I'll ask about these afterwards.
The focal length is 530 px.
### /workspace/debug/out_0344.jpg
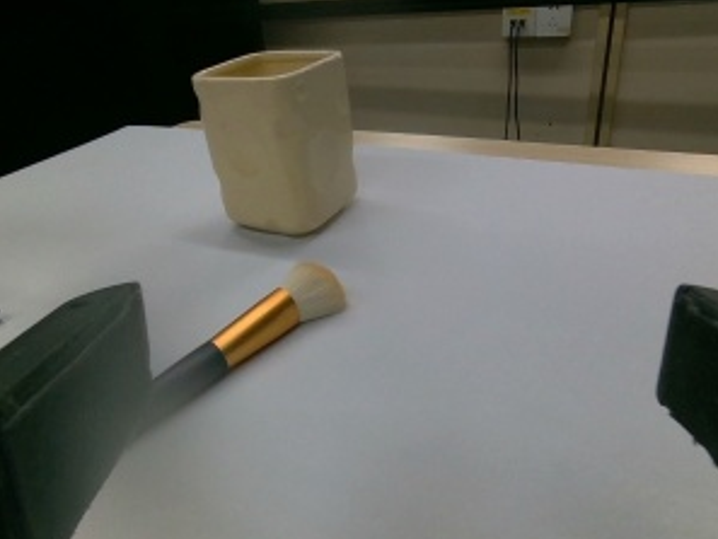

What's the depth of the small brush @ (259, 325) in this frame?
Maybe 26.0 cm.
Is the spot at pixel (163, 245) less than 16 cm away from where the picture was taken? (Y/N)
N
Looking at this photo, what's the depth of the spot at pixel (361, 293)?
Estimated at 30.2 cm.
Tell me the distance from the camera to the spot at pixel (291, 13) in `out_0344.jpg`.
Estimated at 130.4 cm.
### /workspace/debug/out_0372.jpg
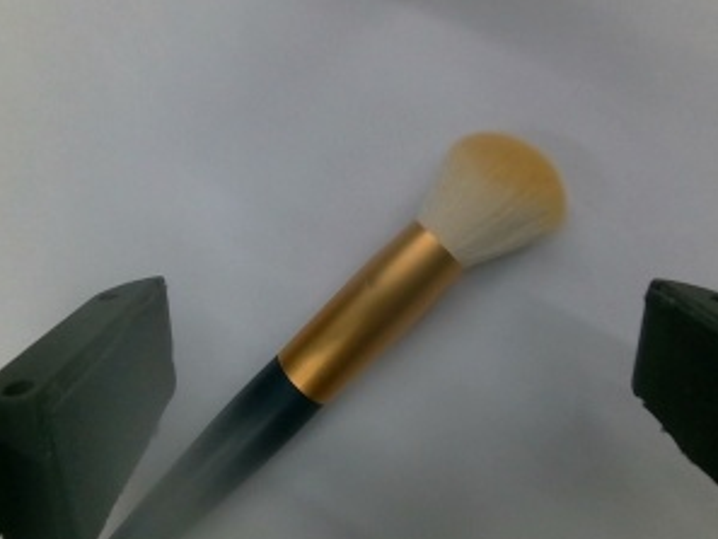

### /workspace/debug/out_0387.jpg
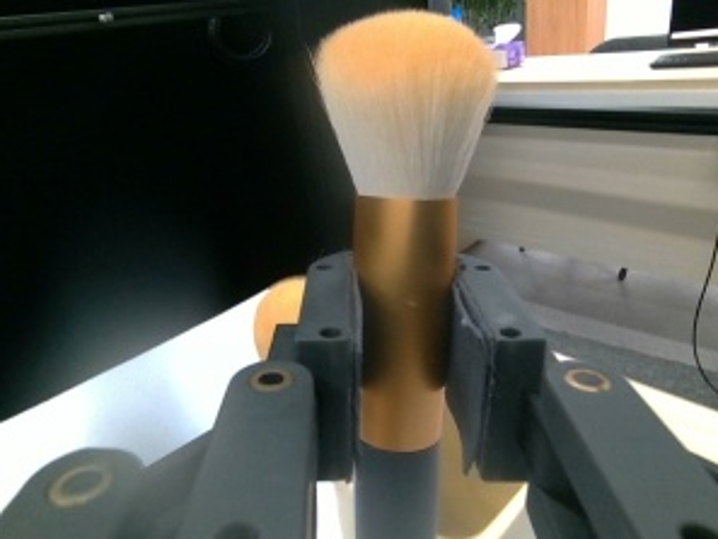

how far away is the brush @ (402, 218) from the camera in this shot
Roughly 7.8 cm.
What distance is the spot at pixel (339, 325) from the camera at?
Approximately 7.1 cm.
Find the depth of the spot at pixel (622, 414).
Approximately 6.1 cm.
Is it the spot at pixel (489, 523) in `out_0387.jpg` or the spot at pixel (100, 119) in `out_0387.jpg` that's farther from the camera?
the spot at pixel (100, 119) in `out_0387.jpg`
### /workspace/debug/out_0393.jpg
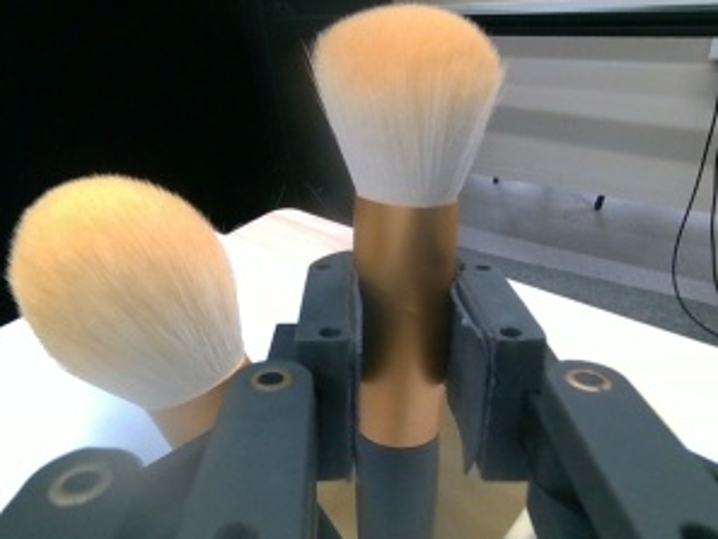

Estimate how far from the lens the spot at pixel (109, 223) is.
The spot at pixel (109, 223) sits about 10.5 cm away.
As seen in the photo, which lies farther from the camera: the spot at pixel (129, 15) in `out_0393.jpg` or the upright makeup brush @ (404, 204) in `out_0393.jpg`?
Probably the spot at pixel (129, 15) in `out_0393.jpg`.
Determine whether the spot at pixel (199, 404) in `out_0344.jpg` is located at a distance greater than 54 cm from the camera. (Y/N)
N
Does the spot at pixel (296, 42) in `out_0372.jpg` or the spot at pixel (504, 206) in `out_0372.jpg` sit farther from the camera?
I'd go with the spot at pixel (296, 42) in `out_0372.jpg`.
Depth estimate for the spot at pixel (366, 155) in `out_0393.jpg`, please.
Around 7.6 cm.
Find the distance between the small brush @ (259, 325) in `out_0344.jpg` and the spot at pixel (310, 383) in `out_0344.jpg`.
4.0 cm or so.
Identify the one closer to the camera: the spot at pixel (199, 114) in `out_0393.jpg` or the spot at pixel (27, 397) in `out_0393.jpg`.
The spot at pixel (27, 397) in `out_0393.jpg`, I think.
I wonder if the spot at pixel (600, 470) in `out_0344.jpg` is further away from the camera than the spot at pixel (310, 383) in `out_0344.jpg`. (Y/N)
N
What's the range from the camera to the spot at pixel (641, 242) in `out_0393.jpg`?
154.5 cm from the camera.
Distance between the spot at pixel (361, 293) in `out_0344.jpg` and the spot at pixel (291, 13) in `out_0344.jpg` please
Close to 121.0 cm.
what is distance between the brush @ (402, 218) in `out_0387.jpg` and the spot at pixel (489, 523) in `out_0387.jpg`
Around 16.2 cm.
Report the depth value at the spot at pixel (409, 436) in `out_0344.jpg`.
The camera is 21.2 cm from the spot at pixel (409, 436) in `out_0344.jpg`.
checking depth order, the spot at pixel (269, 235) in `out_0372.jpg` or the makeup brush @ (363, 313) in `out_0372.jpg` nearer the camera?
The makeup brush @ (363, 313) in `out_0372.jpg` is closer.
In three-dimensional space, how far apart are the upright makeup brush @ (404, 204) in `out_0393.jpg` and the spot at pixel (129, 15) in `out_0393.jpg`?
Roughly 123.4 cm in a straight line.
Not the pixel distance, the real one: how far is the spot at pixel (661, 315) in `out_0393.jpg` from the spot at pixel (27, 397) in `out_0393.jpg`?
About 139.6 cm apart.
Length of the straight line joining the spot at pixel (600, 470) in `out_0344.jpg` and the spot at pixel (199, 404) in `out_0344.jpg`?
roughly 16.8 cm
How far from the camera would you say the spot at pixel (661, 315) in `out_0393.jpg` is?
I'd estimate 133.0 cm.
